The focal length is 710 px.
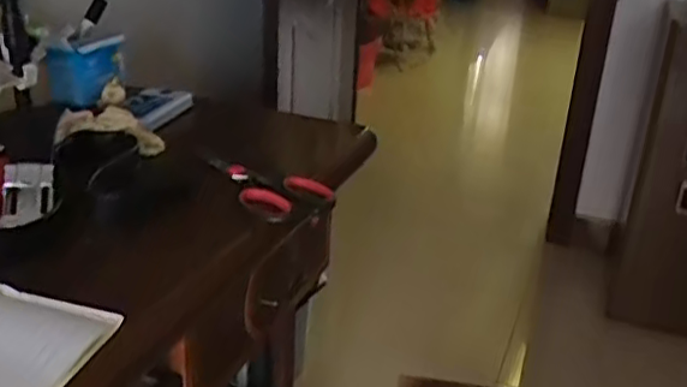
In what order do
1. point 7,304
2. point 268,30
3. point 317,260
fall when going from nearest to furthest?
1. point 7,304
2. point 317,260
3. point 268,30

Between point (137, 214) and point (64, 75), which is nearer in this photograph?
point (137, 214)

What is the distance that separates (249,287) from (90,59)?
1.314 ft

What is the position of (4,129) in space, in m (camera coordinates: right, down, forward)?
(-0.419, -0.079, 0.875)

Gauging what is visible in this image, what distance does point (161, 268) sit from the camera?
71.9 centimetres

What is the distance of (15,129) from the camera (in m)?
0.874

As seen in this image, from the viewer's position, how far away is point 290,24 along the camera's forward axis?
1590 mm

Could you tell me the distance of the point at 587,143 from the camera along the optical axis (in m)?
2.034

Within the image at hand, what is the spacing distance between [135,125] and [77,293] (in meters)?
0.201

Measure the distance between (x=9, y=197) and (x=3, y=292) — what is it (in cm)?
12.3

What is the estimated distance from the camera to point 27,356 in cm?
45.7

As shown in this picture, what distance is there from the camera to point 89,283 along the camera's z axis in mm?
697

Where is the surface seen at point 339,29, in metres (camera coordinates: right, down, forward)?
(-0.013, -0.518, 2.239)

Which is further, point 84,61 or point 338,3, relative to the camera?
point 338,3

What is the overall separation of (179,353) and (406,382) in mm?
610

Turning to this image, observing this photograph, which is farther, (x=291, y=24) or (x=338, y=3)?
(x=338, y=3)

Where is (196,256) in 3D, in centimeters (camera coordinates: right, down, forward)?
(-15.2, 6.5, 73.0)

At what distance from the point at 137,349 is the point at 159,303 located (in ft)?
0.160

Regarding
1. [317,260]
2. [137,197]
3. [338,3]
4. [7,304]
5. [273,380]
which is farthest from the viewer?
[338,3]

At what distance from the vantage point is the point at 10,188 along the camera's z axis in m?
0.610

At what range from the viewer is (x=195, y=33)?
1526mm

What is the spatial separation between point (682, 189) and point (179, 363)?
1591 millimetres

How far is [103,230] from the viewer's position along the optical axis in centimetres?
69.9
